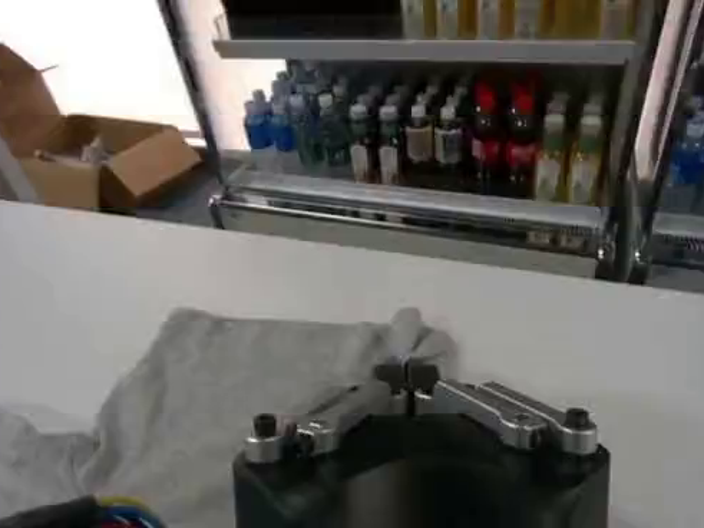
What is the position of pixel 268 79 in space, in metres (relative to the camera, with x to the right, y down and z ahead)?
(-0.313, -0.702, 1.856)

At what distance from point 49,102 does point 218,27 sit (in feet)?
5.698

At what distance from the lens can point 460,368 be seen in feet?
0.729

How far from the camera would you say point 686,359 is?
20.5cm

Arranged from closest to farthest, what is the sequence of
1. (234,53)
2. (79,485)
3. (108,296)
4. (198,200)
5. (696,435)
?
1. (696,435)
2. (79,485)
3. (108,296)
4. (234,53)
5. (198,200)

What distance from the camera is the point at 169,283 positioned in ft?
1.013

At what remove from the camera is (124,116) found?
232.9cm

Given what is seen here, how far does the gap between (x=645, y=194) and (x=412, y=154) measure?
489 mm

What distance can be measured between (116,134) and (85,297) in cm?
224.0

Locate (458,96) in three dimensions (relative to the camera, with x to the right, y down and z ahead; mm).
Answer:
(238, -373, 1049)

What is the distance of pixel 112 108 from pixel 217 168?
4.714 ft

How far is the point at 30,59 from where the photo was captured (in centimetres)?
236.5

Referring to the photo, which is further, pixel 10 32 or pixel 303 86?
pixel 10 32

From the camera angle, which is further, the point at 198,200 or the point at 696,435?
the point at 198,200

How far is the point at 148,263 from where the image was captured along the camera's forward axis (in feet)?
1.082

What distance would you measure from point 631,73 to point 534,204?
0.308m

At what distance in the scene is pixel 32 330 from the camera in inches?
11.52

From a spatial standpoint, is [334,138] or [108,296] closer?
[108,296]

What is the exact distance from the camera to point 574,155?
941mm

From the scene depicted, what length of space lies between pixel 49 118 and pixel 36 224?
2.458m

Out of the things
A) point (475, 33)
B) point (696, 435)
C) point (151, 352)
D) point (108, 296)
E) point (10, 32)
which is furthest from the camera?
point (10, 32)

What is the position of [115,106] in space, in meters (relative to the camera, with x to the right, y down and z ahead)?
(-1.098, -0.731, 2.320)

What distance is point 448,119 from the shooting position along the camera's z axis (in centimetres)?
100.4
